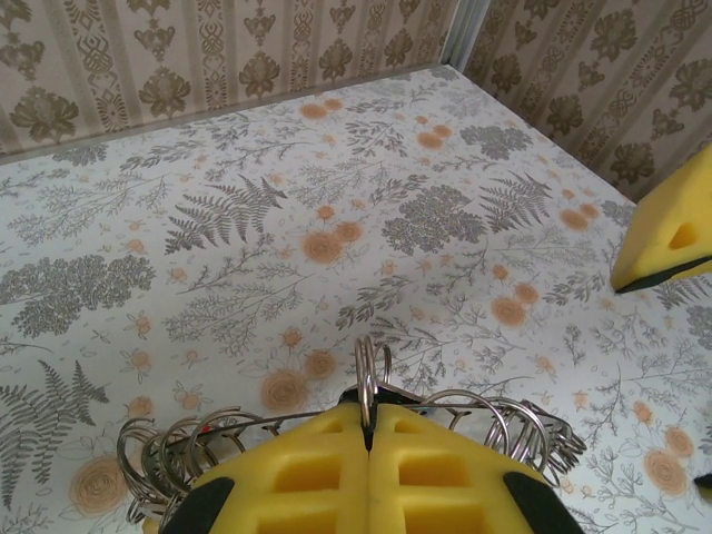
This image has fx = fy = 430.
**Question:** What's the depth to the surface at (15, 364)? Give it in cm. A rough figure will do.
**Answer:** 35

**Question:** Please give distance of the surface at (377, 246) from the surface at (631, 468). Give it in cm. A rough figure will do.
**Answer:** 33

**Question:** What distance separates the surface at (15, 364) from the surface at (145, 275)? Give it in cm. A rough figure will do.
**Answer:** 13

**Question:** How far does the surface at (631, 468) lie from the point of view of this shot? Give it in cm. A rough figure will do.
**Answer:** 40

